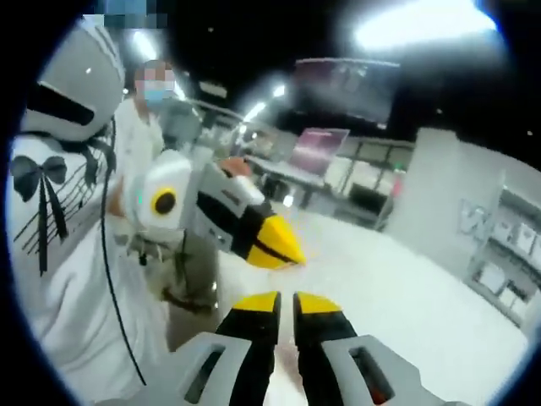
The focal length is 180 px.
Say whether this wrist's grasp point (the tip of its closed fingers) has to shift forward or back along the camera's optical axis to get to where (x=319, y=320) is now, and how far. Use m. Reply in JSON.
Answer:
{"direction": "back", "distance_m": 0.052}

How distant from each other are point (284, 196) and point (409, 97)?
2.80 meters

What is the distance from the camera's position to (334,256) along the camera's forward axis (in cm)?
39.0

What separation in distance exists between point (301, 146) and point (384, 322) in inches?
33.64

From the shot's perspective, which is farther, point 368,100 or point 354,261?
point 368,100

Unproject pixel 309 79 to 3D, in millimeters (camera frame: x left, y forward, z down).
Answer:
(-136, 725, -655)

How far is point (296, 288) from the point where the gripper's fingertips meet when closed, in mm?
111

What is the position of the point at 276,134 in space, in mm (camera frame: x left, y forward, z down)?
(154, 4438, -1996)

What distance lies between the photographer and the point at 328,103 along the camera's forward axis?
682mm

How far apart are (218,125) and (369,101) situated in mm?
4162

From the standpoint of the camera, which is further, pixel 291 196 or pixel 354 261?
pixel 291 196

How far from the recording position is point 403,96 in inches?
76.96

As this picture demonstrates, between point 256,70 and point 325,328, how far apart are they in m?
3.75

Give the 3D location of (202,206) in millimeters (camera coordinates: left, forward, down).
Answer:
(66, 137, -2)

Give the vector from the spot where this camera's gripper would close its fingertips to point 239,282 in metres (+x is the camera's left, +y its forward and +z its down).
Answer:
(0.063, 0.072, 0.032)

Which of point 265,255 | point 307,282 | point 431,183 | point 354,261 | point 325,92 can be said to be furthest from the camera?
point 431,183

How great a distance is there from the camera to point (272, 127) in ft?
14.29

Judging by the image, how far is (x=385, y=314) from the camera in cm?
21.7

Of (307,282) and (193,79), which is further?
(193,79)

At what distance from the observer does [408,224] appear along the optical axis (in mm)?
2277

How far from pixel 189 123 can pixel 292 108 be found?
3872mm

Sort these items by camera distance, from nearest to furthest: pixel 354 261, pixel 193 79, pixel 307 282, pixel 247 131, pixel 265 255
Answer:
pixel 265 255 → pixel 307 282 → pixel 354 261 → pixel 193 79 → pixel 247 131

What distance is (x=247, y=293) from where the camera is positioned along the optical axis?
0.19 meters

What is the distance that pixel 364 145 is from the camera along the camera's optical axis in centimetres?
398.0

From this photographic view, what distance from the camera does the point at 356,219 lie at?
8.234 ft

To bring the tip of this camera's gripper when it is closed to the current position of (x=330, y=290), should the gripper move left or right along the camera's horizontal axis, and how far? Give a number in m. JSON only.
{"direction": "right", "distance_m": 0.063}

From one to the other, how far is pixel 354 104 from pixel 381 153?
3674 millimetres
